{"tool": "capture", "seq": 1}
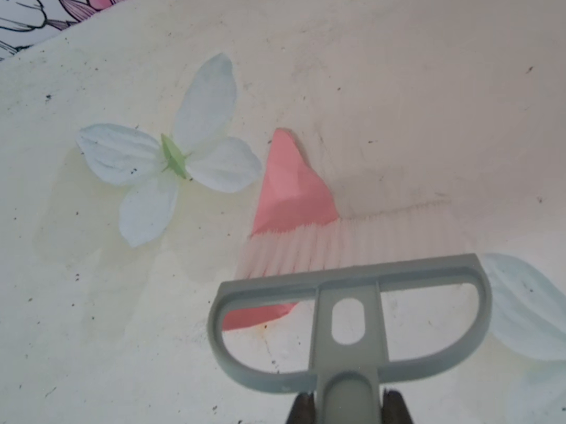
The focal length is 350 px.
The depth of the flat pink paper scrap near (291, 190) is 18.9 cm.
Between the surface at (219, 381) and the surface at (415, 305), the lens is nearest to the surface at (415, 305).
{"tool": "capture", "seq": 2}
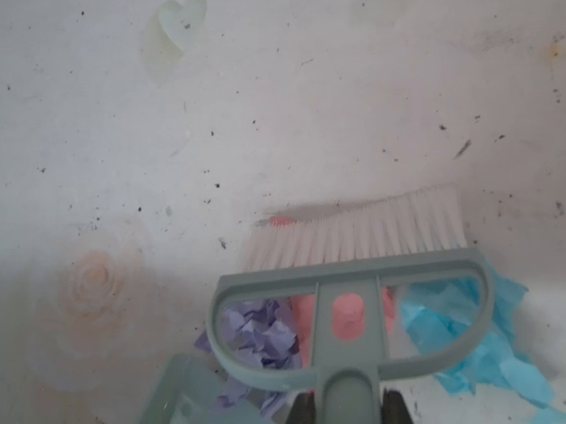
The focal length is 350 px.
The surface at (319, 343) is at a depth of 10.2 cm.
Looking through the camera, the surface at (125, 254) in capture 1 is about 21.8 cm away.
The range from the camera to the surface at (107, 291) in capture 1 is 21.8 cm.
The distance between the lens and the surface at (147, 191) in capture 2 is 22.6 cm.
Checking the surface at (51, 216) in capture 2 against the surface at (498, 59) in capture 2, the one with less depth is the surface at (498, 59) in capture 2.
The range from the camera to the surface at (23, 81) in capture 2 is 27.6 cm.
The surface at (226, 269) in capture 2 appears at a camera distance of 20.0 cm.
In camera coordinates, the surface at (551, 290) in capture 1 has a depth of 14.2 cm.
